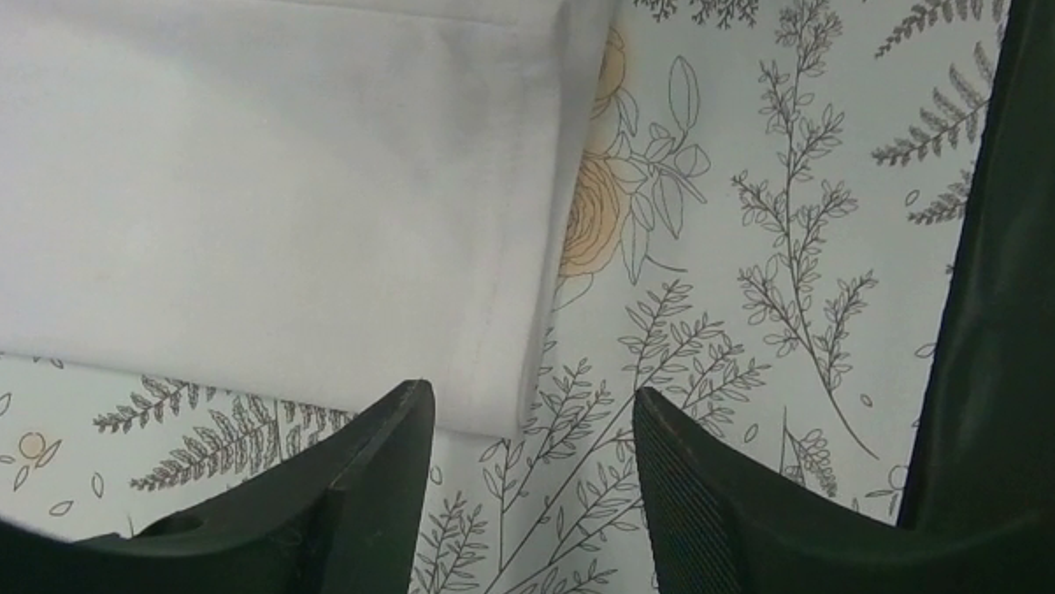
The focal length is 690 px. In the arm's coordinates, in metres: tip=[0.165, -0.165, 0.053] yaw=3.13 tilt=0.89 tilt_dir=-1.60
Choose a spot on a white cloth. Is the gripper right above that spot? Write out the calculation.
White cloth: pixel (279, 167)
Where the gripper would land: (527, 382)
Offset right in the image ~ -0.069 m
Offset up in the image ~ 0.059 m
Image right, in the arm's axes = (cos(yaw), sin(yaw)) = (cos(3.13), sin(3.13)) = (-1.000, 0.012)
Image up, in the arm's axes = (-sin(yaw), cos(yaw)) = (-0.012, -1.000)
Move = offset right * image right + offset up * image up = -0.069 * (-1.000, 0.012) + 0.059 * (-0.012, -1.000) = (0.068, -0.060) m
New position = tip + move = (0.165, -0.165) + (0.068, -0.060) = (0.233, -0.225) m
Distance to move = sqrt(0.068**2 + (-0.060)**2) = 0.091 m
Lined up (within 0.02 m)? 0.091 >= 0.02, so no
